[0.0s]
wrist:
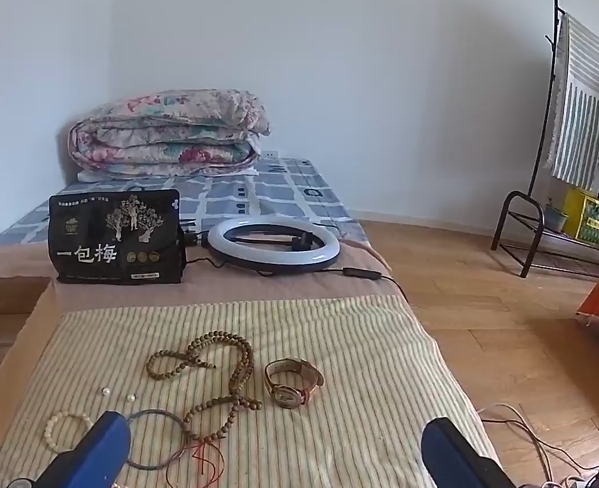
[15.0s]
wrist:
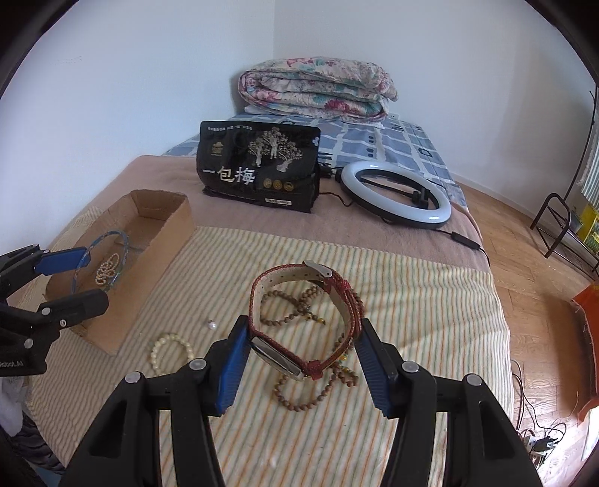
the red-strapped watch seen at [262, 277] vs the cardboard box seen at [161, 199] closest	the red-strapped watch
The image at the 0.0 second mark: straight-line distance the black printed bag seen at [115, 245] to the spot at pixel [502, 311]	1348 millimeters
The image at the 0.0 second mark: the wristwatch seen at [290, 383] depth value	369 millimeters
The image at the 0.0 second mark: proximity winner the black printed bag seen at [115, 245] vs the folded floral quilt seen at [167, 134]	the black printed bag
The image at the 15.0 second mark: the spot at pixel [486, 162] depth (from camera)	1138 millimeters
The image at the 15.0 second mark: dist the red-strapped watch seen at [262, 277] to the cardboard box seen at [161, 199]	328 millimeters
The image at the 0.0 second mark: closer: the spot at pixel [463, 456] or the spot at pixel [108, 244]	the spot at pixel [463, 456]
